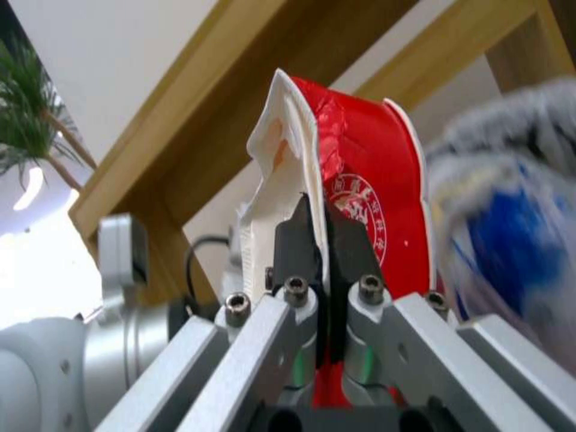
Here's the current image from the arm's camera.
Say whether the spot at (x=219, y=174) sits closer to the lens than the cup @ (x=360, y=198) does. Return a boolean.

false

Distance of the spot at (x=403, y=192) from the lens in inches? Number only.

6.0

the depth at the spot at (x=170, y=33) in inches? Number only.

51.1

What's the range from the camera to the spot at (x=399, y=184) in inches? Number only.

6.0

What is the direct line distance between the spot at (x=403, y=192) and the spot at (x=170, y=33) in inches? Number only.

55.8

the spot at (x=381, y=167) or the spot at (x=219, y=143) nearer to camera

spot at (x=381, y=167)

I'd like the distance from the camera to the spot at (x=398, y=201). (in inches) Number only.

5.9

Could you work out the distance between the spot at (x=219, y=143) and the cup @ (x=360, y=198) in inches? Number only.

39.8

